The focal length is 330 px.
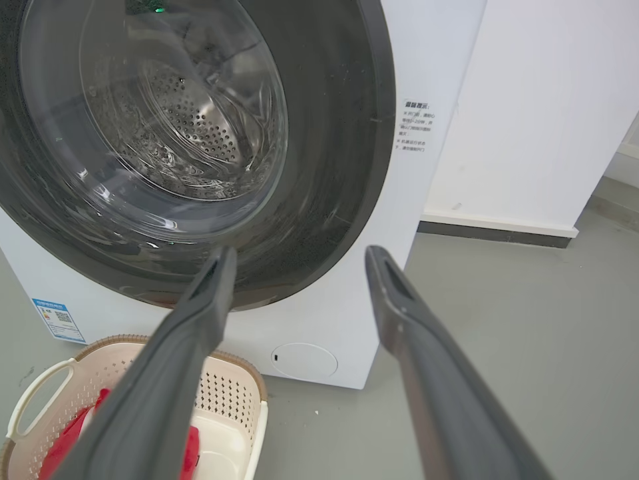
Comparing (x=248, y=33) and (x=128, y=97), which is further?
(x=128, y=97)

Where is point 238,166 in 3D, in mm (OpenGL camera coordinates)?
(-101, 92, -402)

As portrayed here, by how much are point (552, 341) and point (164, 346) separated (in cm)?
92.8

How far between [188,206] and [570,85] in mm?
976

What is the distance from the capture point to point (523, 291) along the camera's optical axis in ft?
3.007

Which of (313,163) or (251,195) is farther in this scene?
(251,195)

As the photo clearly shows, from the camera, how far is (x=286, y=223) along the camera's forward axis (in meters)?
0.368

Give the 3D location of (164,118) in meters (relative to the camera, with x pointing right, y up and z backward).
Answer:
(-0.190, 0.149, -0.387)

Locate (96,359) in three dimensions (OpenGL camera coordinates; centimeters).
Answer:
(-35.1, -18.7, -49.0)

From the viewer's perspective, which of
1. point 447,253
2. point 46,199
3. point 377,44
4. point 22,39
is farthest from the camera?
point 447,253

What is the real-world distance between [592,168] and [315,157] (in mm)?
1026

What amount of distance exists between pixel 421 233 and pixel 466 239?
5.53 inches

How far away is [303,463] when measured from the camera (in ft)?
1.732

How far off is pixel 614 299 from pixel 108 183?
3.937 ft

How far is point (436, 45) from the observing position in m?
0.285

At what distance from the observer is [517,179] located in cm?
100.9

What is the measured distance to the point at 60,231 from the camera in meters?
0.408

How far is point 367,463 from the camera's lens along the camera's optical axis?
0.536 metres

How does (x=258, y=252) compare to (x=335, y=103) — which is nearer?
(x=335, y=103)

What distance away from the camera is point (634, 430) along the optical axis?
0.624 m

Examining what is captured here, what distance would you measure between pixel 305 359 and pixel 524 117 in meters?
0.850

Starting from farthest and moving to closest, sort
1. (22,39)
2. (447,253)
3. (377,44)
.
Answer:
(447,253)
(22,39)
(377,44)

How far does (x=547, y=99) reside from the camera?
0.876m
